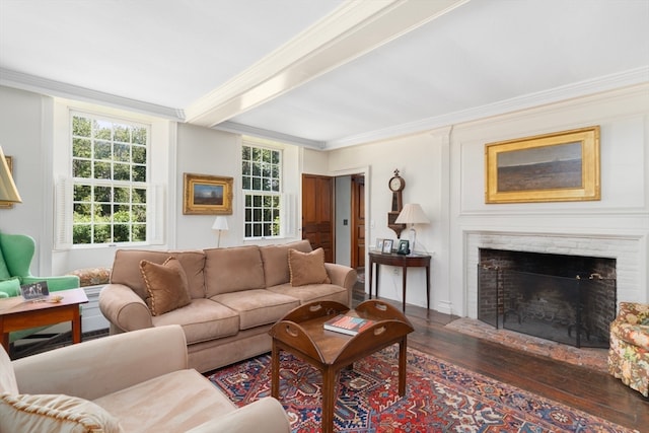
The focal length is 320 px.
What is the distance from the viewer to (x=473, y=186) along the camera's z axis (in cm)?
396

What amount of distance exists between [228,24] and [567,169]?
11.2 feet

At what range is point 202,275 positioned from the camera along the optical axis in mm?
3023

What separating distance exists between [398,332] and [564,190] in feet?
8.22

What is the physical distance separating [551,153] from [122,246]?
5057mm

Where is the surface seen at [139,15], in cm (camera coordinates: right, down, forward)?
(-122, -132, 212)

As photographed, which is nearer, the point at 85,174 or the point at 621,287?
the point at 621,287

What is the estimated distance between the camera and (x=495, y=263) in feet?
12.7

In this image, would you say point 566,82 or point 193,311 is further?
point 566,82

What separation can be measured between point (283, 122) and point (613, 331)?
4076 millimetres

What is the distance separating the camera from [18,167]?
316 centimetres

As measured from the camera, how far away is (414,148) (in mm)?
4570

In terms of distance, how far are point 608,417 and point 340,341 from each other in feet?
5.64

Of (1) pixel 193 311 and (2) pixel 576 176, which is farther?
(2) pixel 576 176

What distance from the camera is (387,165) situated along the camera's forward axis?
491 centimetres

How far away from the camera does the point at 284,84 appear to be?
2930 mm

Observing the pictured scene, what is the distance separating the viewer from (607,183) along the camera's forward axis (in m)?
3.04

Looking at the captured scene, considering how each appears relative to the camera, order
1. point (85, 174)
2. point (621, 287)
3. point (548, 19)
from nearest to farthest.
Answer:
point (548, 19), point (621, 287), point (85, 174)

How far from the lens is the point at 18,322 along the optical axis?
2.04 metres

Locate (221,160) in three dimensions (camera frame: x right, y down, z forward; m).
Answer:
(-1.48, -0.80, 4.62)

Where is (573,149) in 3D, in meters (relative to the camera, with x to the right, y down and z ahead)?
(2.51, -0.68, 3.24)

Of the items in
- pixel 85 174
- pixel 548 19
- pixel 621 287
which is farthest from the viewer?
pixel 85 174

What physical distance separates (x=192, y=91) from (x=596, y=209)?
4.25 metres
